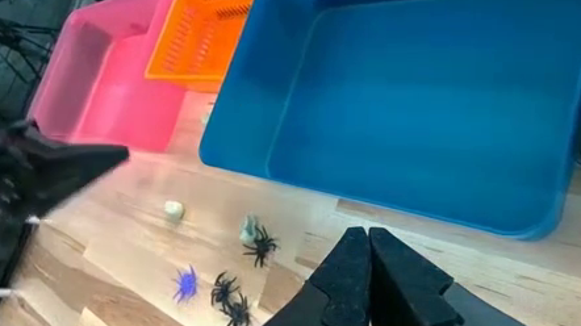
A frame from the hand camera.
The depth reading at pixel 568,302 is 20.5cm.
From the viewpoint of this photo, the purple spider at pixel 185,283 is 40.2cm away.
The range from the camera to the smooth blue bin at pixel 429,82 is 30.3cm.
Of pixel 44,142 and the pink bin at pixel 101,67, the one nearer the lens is pixel 44,142.
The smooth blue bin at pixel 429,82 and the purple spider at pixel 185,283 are 27.9cm apart.
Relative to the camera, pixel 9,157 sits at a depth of 31.6cm.
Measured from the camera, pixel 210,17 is 49.1cm away.
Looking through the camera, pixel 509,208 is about 23.9cm away.
